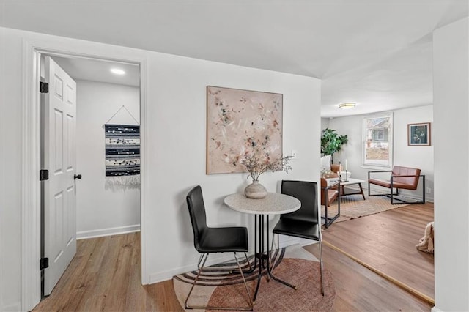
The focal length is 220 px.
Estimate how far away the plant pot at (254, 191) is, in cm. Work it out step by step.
Edges: (243, 191), (267, 191)
Physical size ≈ 23.8 cm
Size in pixels = 267 - 243 = 24 px
Distance from the camera = focal length · physical size / size in pixels = 220 · 23.8 / 24 = 218.2 cm
